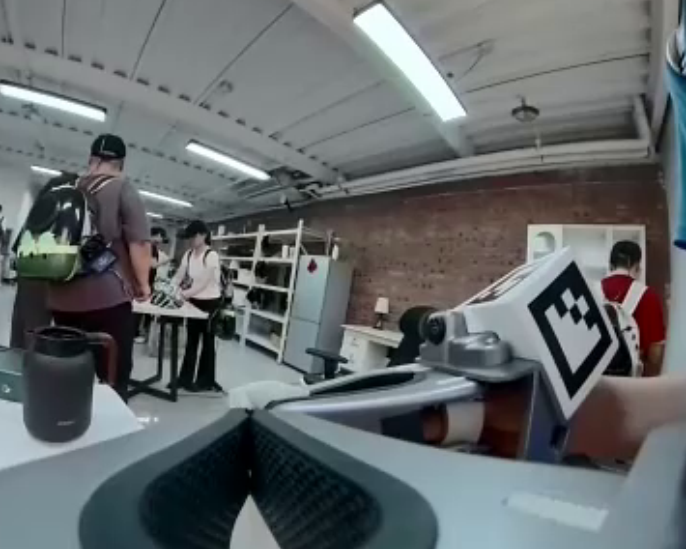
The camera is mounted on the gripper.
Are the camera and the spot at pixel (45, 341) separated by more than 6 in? Yes.
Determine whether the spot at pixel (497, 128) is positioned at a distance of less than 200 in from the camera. Yes.
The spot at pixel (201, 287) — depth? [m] 2.090 m.
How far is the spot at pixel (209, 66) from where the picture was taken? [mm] 2029 mm.
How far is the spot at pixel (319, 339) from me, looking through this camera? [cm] 357.1 cm.
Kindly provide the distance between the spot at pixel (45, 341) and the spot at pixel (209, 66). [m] 2.673 m.
